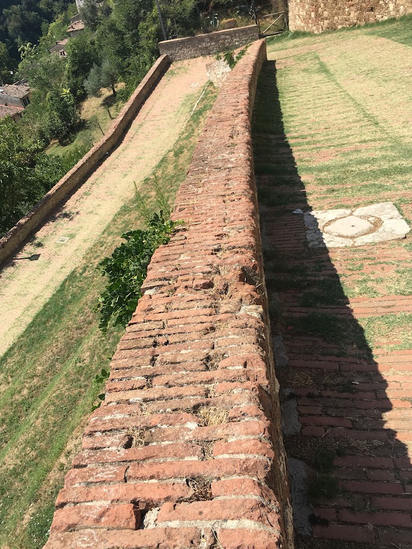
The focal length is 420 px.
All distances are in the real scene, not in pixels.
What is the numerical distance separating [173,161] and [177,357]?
33.1 feet

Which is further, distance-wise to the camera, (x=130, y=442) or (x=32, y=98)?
(x=32, y=98)

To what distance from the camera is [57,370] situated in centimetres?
638

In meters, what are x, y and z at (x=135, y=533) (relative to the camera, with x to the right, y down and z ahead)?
(-0.29, 1.07, 1.73)

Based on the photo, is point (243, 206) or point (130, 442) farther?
point (243, 206)

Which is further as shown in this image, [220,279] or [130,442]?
[220,279]

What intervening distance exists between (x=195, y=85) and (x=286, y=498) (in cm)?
1803

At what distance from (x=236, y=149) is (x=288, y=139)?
2356mm

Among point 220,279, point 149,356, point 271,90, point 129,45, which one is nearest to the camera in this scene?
point 149,356

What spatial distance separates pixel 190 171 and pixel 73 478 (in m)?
3.93

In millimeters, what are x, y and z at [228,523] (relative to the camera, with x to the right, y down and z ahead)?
(92, 1011, 1696)

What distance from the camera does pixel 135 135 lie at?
1563cm

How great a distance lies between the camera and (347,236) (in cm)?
483

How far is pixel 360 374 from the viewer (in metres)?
3.29

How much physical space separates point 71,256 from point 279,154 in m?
5.70

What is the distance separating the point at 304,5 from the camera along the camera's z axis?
57.8 feet

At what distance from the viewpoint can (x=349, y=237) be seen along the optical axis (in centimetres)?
480

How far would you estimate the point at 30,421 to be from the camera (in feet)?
18.7

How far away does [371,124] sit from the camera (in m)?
7.01

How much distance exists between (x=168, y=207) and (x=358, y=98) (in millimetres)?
4236

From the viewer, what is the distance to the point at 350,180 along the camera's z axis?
5.83 m

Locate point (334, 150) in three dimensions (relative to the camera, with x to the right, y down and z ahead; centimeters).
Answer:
(205, -199, 667)

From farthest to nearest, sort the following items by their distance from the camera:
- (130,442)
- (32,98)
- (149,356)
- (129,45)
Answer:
(32,98) → (129,45) → (149,356) → (130,442)
